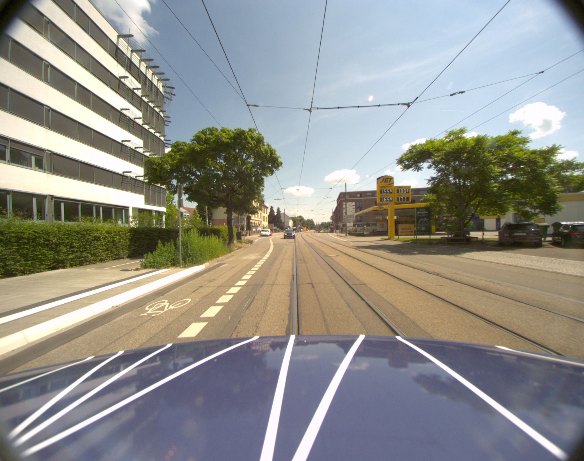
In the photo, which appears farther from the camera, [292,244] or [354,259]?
[292,244]

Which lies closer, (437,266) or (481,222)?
(437,266)

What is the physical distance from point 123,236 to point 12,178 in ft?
29.1

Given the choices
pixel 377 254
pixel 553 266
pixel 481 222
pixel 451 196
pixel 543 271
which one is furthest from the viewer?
pixel 481 222

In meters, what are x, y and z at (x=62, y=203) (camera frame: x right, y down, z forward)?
(-20.12, -2.57, 17.91)

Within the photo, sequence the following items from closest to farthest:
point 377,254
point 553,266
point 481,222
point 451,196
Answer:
point 553,266, point 377,254, point 451,196, point 481,222

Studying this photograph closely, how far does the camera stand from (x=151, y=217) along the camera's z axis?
2050 centimetres

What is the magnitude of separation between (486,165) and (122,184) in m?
29.8

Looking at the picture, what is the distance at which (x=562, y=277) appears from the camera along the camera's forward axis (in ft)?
21.1

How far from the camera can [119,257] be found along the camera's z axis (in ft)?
34.6

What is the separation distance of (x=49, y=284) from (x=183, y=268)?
12.0 ft

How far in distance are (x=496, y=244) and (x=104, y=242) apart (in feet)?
82.3

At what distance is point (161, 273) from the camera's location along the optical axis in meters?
7.79

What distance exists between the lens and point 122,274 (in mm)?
7779

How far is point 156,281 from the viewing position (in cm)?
655

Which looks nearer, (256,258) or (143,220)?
(256,258)

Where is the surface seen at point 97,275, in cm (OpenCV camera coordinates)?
(-724, 158, 759)

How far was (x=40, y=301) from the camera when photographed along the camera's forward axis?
4754mm

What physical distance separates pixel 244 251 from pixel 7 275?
11.3 meters

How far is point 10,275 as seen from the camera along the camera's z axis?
6.58m

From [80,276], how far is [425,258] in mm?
14926

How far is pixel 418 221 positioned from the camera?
19490 millimetres

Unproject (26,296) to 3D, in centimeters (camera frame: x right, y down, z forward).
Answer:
(-672, 161, 517)
